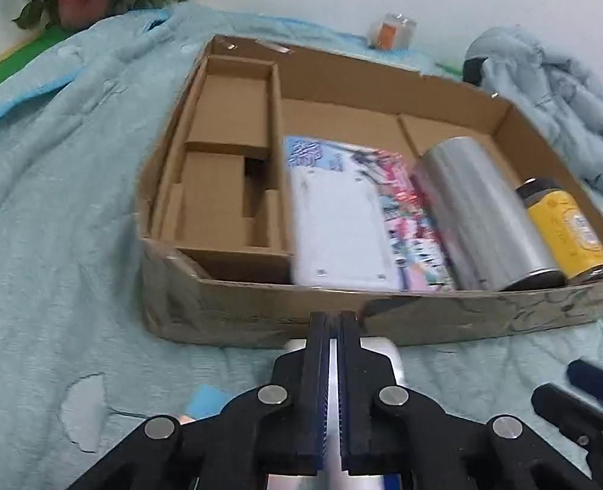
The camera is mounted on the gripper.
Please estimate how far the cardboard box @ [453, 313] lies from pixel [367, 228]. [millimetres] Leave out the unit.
80
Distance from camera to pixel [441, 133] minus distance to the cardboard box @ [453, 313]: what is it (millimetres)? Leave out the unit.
261
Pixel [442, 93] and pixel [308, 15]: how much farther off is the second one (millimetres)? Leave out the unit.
363
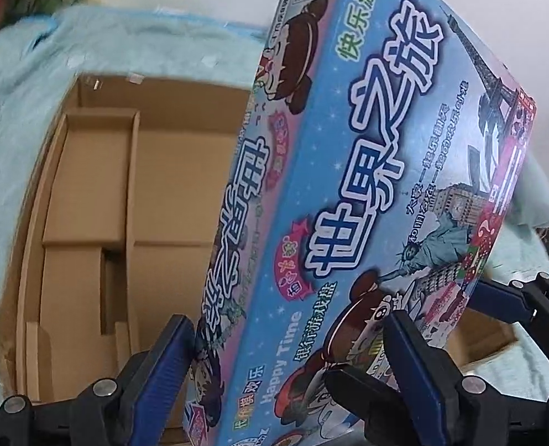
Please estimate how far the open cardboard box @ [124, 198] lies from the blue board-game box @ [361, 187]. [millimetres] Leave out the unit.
266
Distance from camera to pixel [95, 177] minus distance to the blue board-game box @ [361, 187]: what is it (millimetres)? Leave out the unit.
212
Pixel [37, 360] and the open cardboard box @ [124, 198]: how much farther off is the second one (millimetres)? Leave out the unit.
115
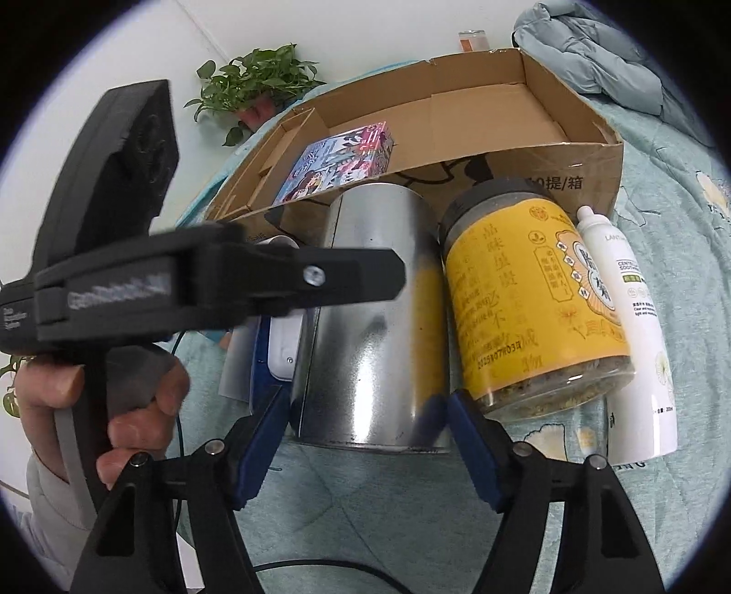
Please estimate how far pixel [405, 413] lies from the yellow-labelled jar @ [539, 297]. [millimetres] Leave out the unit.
66
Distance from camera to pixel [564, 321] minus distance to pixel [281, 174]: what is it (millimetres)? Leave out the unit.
-242
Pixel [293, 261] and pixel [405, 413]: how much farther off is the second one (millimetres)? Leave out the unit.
30
